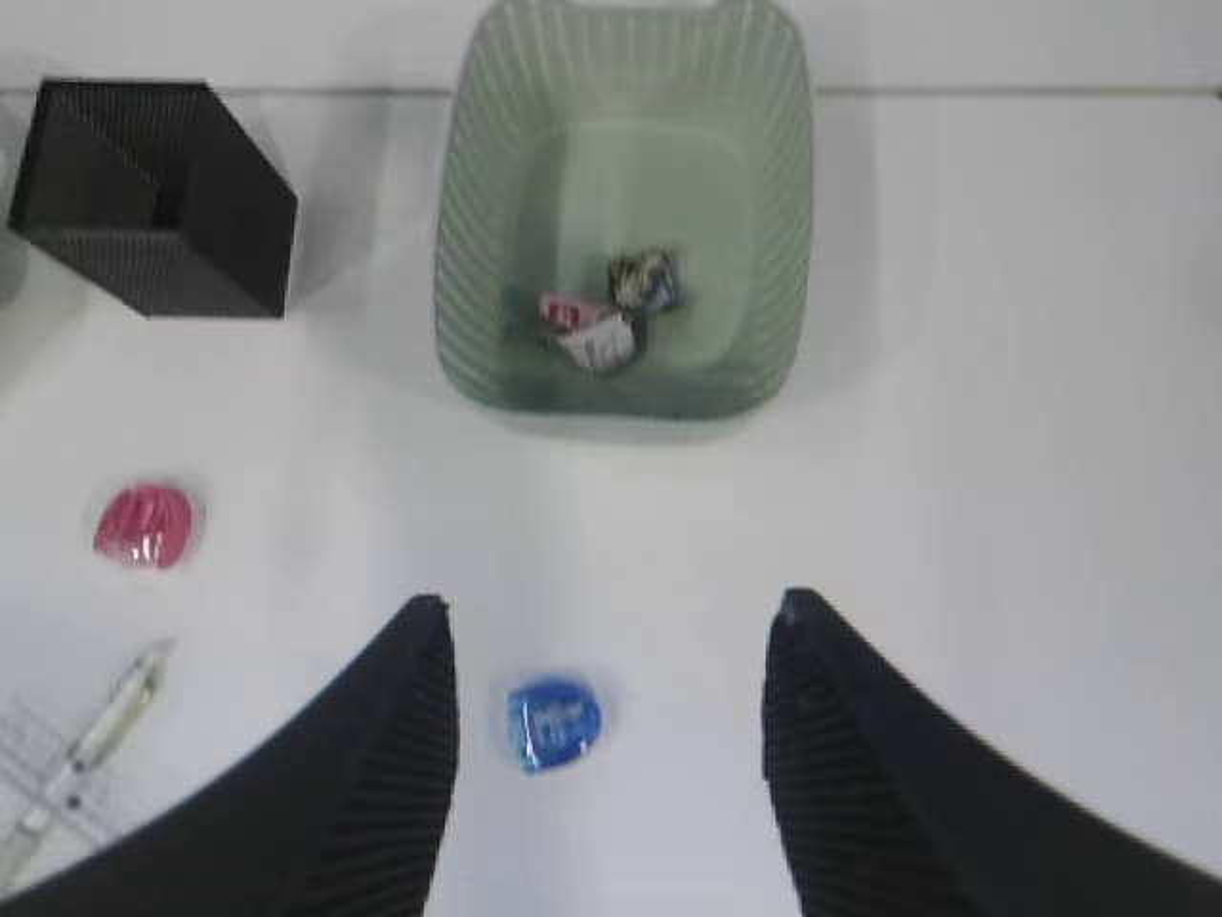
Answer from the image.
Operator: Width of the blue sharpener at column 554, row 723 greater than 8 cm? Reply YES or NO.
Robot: NO.
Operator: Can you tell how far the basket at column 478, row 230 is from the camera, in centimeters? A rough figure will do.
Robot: 45 cm.
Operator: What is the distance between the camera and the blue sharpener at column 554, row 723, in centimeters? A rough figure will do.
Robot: 41 cm.
